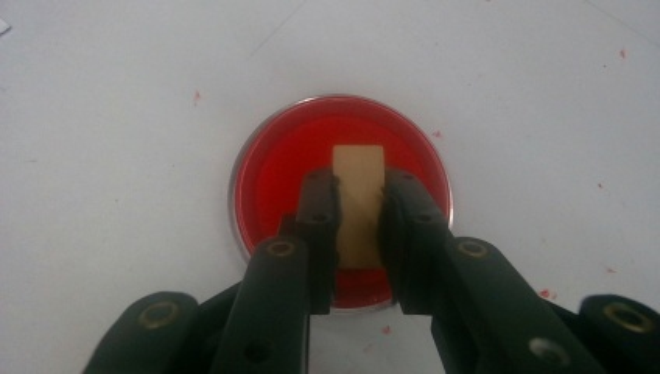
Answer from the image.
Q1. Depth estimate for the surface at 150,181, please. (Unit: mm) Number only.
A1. 128

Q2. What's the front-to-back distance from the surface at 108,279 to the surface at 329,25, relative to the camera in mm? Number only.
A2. 35

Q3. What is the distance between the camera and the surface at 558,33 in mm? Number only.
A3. 164

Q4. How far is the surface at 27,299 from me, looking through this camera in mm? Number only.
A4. 114

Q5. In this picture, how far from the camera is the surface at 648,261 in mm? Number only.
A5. 139

